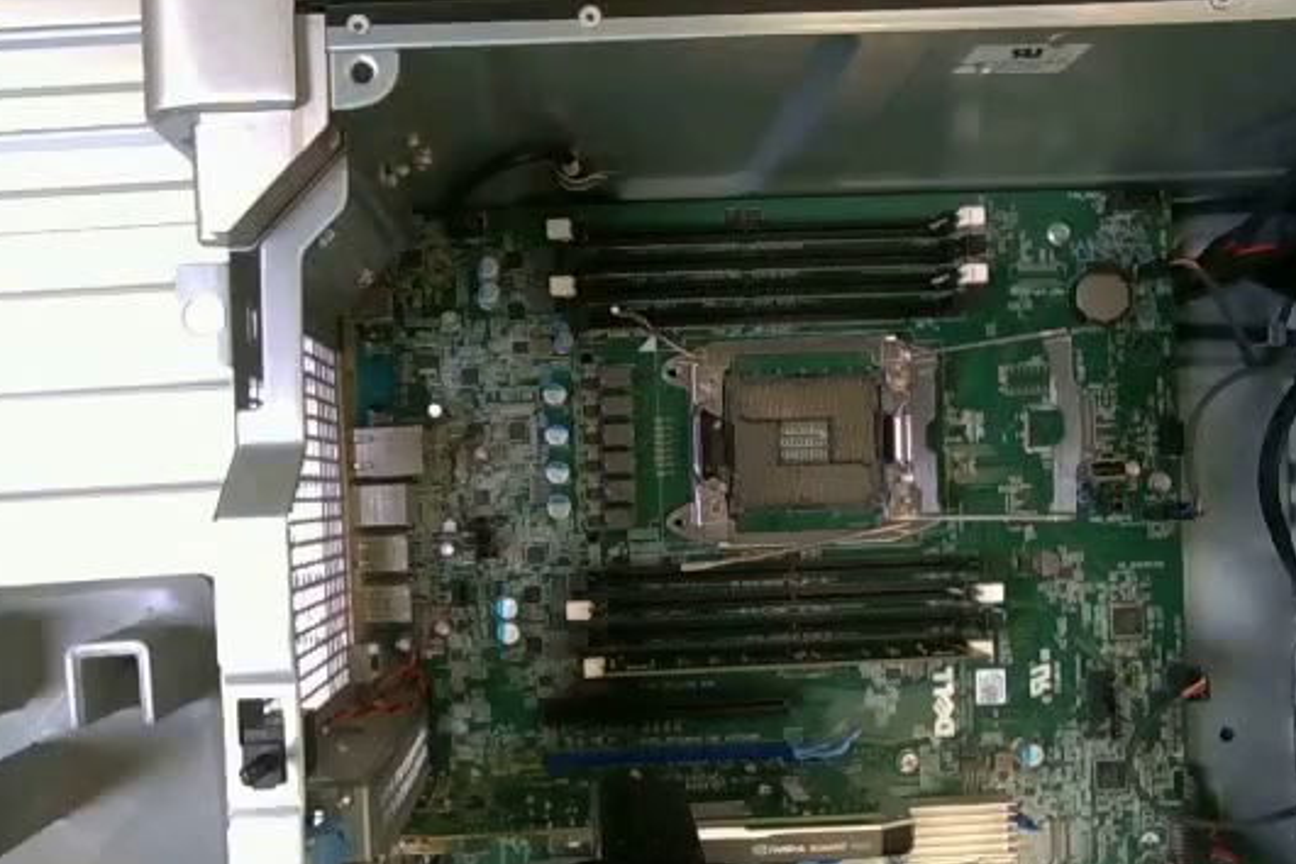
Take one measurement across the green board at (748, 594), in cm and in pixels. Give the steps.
Physical span: about 28.8 cm
Endpoints: (415, 603), (1178, 584)
Span in the image = sqrt((1178 - 415)^2 + (603 - 584)^2) = 763 px
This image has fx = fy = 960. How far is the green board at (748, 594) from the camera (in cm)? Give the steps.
Depth = focal length * physical span / span in the image = 960 * 28.8 / 763 = 36.2 cm
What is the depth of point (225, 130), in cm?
20.9
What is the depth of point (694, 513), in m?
0.357
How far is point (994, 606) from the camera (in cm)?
34.9
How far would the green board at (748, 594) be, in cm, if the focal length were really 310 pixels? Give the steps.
Depth = focal length * physical span / span in the image = 310 * 28.8 / 763 = 11.7 cm
